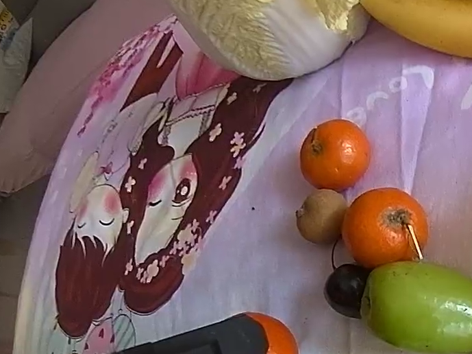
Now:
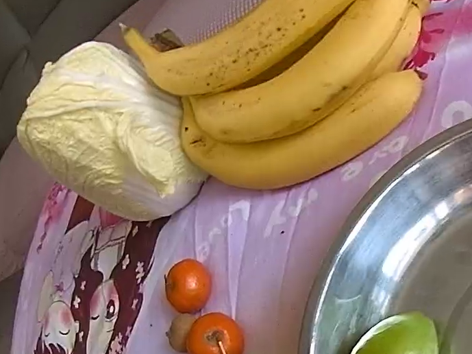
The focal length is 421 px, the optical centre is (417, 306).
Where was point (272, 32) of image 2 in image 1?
out of view
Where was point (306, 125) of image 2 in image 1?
out of view
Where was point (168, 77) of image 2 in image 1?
out of view
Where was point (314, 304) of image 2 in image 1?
out of view
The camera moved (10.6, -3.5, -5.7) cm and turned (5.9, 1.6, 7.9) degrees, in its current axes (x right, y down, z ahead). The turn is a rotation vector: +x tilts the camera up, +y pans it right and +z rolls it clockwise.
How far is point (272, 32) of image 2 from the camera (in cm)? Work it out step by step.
Same point in image 1: out of view, so can't triangulate
Depth by eye ≈ 18.8 cm
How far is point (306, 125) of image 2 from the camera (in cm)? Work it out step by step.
Same point in image 1: out of view, so can't triangulate
Depth by eye ≈ 23.3 cm
